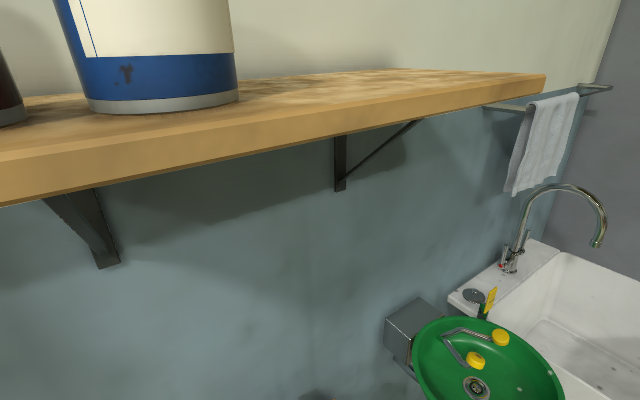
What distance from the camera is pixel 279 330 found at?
1.990 feet

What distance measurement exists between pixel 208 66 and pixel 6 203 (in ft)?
0.403

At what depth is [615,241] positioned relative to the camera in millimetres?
1174

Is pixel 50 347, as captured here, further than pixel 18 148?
Yes

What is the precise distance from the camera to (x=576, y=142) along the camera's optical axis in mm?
1190

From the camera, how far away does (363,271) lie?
0.699 metres

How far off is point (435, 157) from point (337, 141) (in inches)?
11.76

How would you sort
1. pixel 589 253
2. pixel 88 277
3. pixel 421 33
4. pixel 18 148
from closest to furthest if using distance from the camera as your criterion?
pixel 18 148 < pixel 88 277 < pixel 421 33 < pixel 589 253

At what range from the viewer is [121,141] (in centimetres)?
14.4

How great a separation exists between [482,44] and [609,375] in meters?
1.205

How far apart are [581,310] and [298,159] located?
133.1 centimetres

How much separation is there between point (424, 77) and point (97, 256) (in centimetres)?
43.7

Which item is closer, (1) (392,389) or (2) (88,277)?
(2) (88,277)

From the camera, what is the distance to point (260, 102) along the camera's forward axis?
0.223m

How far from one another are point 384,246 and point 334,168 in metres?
0.265

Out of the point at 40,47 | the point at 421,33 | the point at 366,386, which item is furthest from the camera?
the point at 366,386

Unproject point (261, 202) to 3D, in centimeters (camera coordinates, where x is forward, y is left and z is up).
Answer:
(48.2, 9.0, -0.4)

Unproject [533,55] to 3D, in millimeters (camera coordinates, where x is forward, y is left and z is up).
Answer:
(800, -547, 370)

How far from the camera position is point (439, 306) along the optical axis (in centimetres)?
100.6

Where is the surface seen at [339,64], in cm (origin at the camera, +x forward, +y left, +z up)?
(47.6, -3.0, 20.7)

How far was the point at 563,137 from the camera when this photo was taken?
834 millimetres

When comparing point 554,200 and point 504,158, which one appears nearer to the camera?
point 504,158

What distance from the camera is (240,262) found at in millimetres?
498
